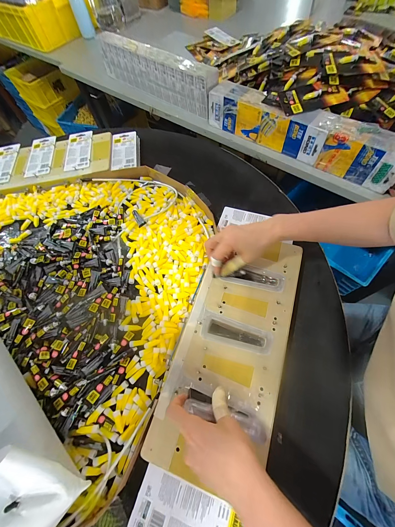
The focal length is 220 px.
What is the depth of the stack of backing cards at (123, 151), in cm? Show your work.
Endpoints: (125, 132), (124, 169)
Real size ≈ 10.5 cm
Size in the image = √((125 - 124)² + (169 - 132)²) = 37 px
Depth = focal length · real size / size in the image = 220 · 10.5 / 37 = 62.4 cm
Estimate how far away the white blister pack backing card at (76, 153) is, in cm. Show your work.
Endpoints: (80, 132), (76, 170)
Real size ≈ 10.7 cm
Size in the image = √((80 - 76)² + (170 - 132)²) = 38 px
Depth = focal length · real size / size in the image = 220 · 10.7 / 38 = 61.9 cm
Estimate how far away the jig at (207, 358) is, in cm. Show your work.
Endpoints: (276, 244), (196, 486)
Real size ≈ 41.7 cm
Size in the image = √((276 - 196)² + (486 - 244)²) = 255 px
Depth = focal length · real size / size in the image = 220 · 41.7 / 255 = 36.0 cm
